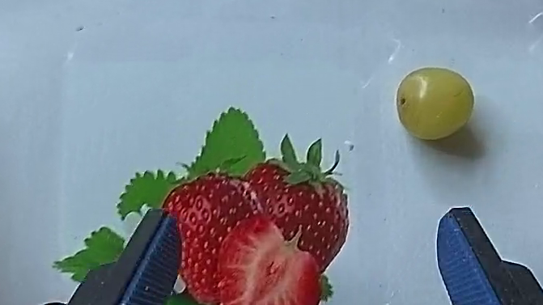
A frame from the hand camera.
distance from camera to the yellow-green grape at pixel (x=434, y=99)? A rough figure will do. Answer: 16 centimeters or so.
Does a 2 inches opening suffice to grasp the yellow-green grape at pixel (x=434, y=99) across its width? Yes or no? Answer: yes
